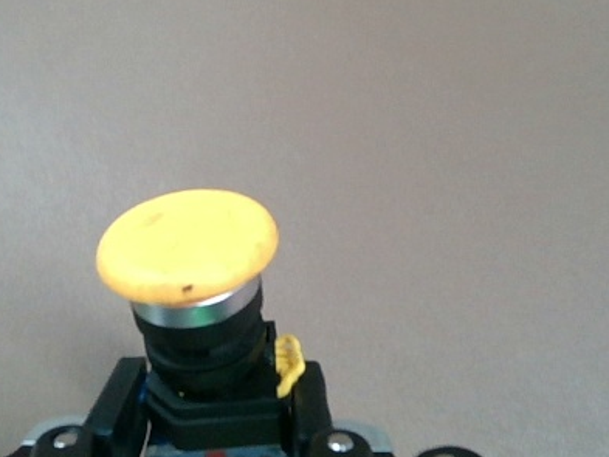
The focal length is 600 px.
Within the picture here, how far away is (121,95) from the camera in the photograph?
31.3 cm

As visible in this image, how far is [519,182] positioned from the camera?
0.939 feet

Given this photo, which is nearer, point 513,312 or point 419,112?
point 513,312

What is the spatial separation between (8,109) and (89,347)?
0.14 metres

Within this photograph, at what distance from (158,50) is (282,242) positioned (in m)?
0.14

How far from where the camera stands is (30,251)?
0.916ft

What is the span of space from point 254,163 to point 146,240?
0.17m

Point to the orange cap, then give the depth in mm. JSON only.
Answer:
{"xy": [186, 245], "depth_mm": 122}

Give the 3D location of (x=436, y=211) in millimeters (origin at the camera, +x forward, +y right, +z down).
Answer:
(282, 60, -8)

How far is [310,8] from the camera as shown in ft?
1.09

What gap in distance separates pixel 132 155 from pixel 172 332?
193 millimetres

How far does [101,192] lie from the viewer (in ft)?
0.95

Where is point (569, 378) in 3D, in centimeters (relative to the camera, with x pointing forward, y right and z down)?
(25.2, 10.5, 6.0)

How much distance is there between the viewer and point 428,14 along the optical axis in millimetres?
327

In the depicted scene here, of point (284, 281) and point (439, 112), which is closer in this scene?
point (284, 281)

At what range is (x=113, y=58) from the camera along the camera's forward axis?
323 millimetres

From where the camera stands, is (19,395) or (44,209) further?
(44,209)

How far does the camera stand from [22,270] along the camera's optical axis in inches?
10.84
